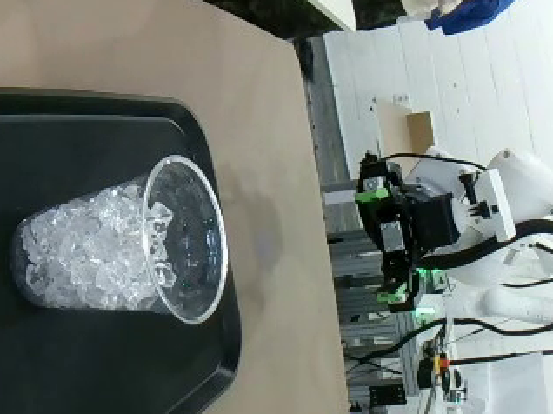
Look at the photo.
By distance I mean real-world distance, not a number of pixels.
pixel (461, 340) → pixel (453, 2) length:
1841mm
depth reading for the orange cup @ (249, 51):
no orange cup in this image
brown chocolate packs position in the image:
brown chocolate packs not found
pixel of the iced cup:
(127, 244)
